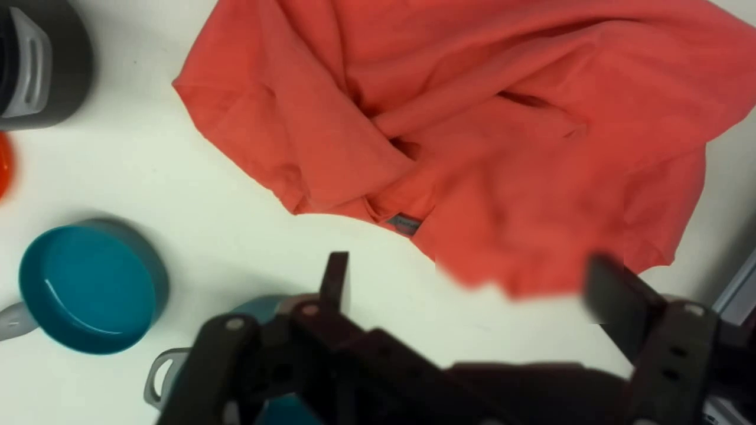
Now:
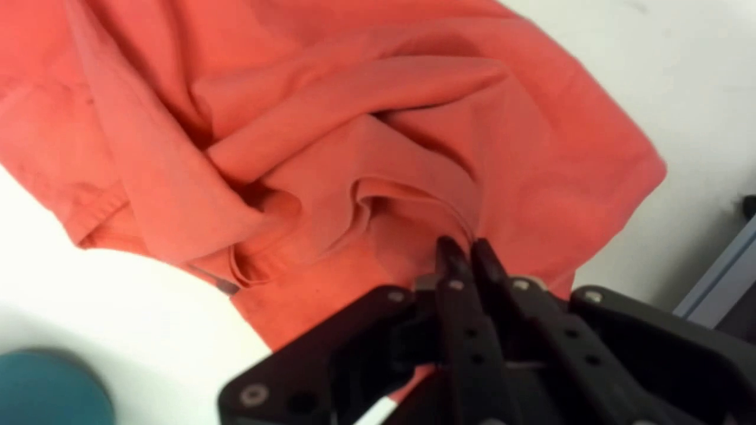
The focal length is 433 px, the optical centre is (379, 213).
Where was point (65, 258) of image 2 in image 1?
[281, 225]
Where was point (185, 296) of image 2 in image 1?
[372, 243]
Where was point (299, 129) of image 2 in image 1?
[476, 91]
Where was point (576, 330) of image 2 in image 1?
on the gripper
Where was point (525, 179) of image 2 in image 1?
[656, 102]
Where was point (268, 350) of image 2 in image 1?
[440, 278]
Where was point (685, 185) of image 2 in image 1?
out of view
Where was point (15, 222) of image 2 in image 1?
[243, 203]
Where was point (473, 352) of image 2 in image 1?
on the gripper
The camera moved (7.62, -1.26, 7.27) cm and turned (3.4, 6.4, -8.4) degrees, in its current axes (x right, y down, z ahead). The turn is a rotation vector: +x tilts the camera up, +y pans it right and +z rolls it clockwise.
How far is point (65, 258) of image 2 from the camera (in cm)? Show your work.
Same point in image 1: (281, 225)
Lens distortion: small
With the camera's turn undone = (281, 225) rotated by (-3.4, -6.4, 8.4) degrees = (226, 233)
Shift in x = 226 - 65 = 161 px
Pixels from centre = 226 - 379 = -153 px
Depth = (focal length * move right - pixels from centre * move ahead) / shift = (433 * 7.62 - (-153) * 7.27) / 161 = (3299.46 - (-1112.31)) / 161 = 4411.77 / 161 = 27.4 cm
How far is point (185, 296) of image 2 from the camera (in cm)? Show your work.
Same point in image 1: (372, 243)
Lens distortion: small
With the camera's turn undone = (372, 243) rotated by (-3.4, -6.4, 8.4) degrees = (317, 264)
Shift in x = 317 - 185 = 132 px
Pixels from centre = 317 - 379 = -62 px
Depth = (focal length * move right - pixels from centre * move ahead) / shift = (433 * 7.62 - (-62) * 7.27) / 132 = (3299.46 - (-450.74)) / 132 = 3750.2 / 132 = 28.4 cm
